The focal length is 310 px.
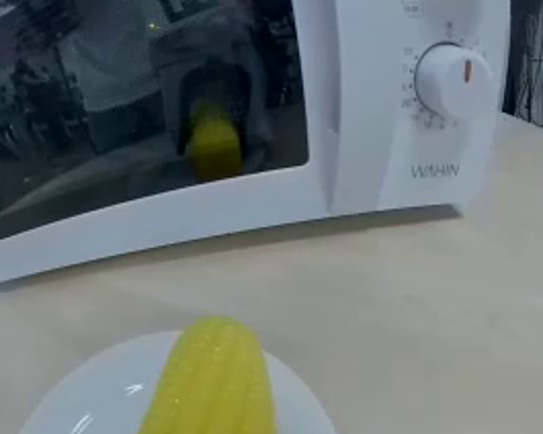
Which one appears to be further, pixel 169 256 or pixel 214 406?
pixel 169 256

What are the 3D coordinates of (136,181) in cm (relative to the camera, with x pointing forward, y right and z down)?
(18.8, -8.3, -2.6)

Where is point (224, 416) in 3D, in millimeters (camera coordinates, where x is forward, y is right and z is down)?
(74, -11, 55)

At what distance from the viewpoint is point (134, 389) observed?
0.13 m

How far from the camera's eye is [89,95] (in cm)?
15.9

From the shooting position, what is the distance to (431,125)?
185 millimetres

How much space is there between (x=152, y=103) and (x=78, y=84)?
43mm

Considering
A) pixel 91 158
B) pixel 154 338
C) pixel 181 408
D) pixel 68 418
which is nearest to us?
pixel 181 408

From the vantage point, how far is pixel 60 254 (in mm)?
201

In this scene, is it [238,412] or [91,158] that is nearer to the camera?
[238,412]

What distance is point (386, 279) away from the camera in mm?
185

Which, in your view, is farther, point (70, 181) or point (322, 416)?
point (70, 181)

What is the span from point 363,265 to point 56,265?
0.22 m

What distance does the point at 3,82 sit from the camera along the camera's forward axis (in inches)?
5.56

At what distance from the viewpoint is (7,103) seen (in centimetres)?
14.8

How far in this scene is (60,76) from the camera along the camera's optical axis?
5.90 inches

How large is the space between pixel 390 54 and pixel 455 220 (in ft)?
0.44

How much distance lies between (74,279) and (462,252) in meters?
0.28

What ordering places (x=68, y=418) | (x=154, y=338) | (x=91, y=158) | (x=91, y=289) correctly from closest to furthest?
(x=68, y=418) → (x=154, y=338) → (x=91, y=158) → (x=91, y=289)

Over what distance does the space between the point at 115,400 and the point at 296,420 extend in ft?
0.30

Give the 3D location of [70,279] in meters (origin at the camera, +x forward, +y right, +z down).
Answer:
(0.212, -0.159, 0.043)

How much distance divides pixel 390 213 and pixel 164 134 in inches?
6.56

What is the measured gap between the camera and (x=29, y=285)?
0.21 meters
